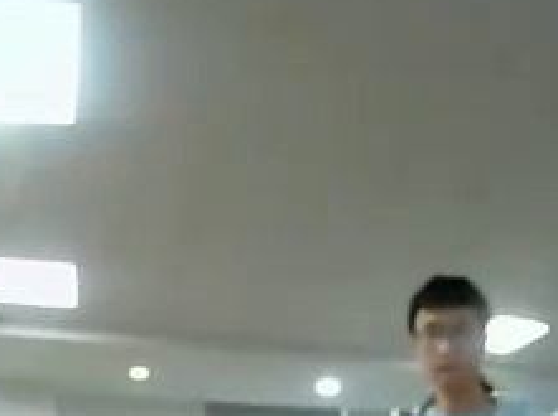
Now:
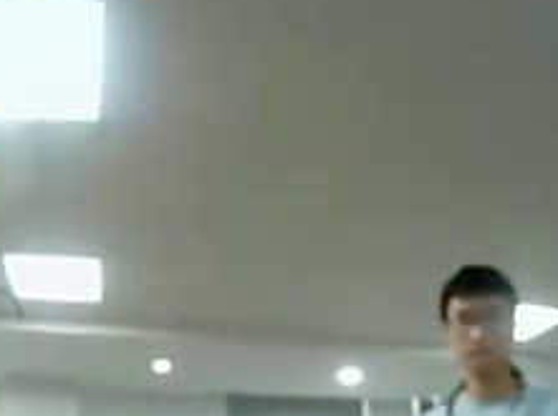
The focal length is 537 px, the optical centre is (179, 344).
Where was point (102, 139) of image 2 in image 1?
[79, 143]
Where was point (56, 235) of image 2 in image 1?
[33, 239]
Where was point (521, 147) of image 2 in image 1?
[503, 159]
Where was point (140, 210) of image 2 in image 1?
[116, 216]
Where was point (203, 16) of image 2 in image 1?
[180, 20]
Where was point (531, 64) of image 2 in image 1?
[515, 74]
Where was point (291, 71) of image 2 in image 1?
[269, 78]
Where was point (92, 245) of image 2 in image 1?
[68, 250]
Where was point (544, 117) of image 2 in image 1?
[527, 128]
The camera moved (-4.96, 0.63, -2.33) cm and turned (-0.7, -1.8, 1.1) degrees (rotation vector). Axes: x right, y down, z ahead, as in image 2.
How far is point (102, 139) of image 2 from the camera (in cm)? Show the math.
Match in image 1: (79, 143)
Lens distortion: too large to triangulate
Depth by eye: about 215.9 cm
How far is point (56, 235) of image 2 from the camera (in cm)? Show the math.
Match in image 1: (33, 239)
Lens distortion: too large to triangulate
Depth by eye: about 291.9 cm
